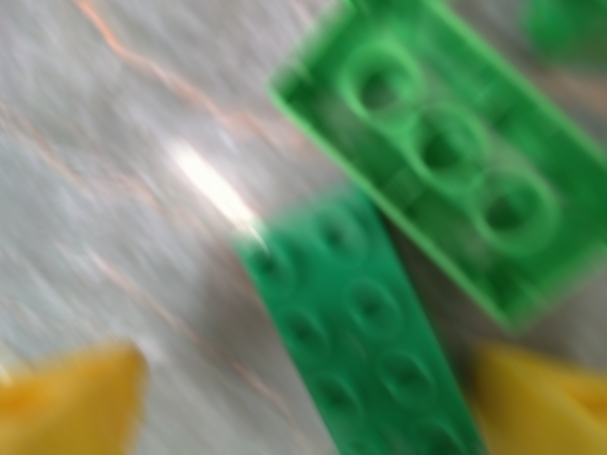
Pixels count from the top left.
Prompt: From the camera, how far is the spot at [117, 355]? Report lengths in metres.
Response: 0.082 meters

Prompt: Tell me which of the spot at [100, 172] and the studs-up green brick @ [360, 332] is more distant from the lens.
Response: the spot at [100, 172]

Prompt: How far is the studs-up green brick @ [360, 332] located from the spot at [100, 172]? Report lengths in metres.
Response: 0.089 meters

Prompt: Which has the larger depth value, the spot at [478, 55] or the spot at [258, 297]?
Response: the spot at [258, 297]

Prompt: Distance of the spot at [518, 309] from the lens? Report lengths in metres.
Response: 0.068 meters

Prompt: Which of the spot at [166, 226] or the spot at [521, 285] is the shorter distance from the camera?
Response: the spot at [521, 285]

